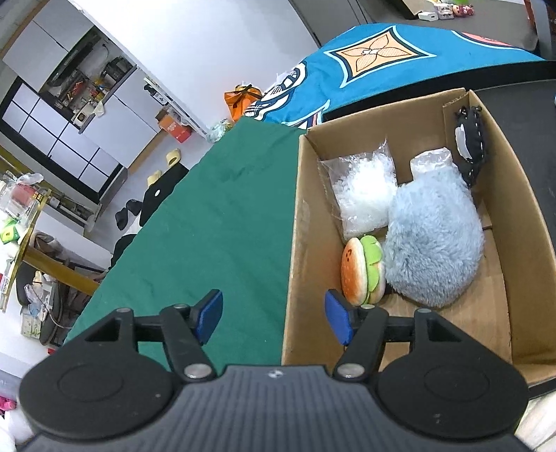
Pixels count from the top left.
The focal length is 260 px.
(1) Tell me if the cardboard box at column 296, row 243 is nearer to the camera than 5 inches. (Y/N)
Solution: N
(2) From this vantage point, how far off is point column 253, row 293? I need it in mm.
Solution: Looks like 288 millimeters.
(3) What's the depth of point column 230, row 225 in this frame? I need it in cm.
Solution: It's roughly 37.0 centimeters from the lens.
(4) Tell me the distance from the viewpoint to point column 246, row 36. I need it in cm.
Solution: Approximately 115.3 centimeters.
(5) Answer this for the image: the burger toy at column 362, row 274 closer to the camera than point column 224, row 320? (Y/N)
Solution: Y
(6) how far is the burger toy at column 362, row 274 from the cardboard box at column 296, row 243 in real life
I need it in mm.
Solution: They're about 54 millimeters apart.
